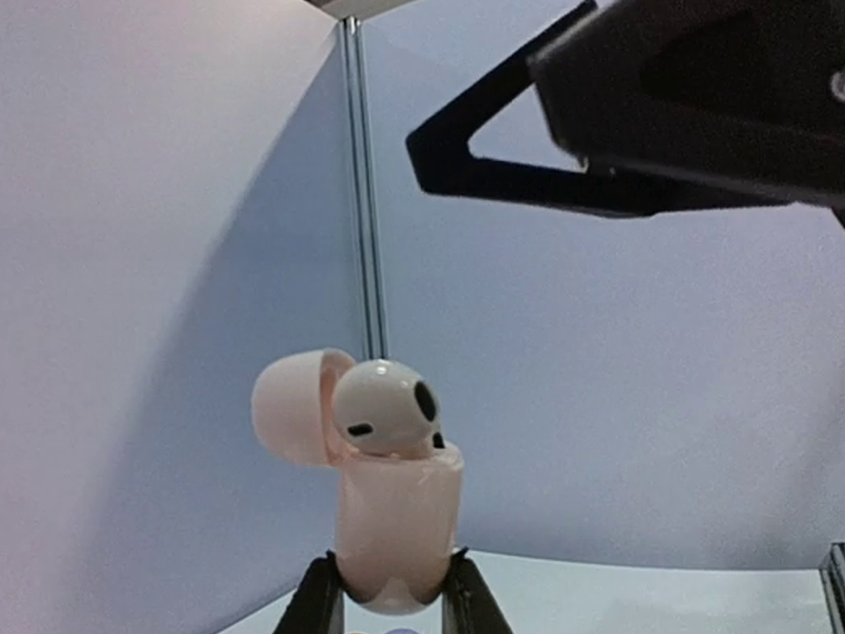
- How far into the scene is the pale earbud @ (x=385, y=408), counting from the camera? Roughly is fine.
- That's 3 in.
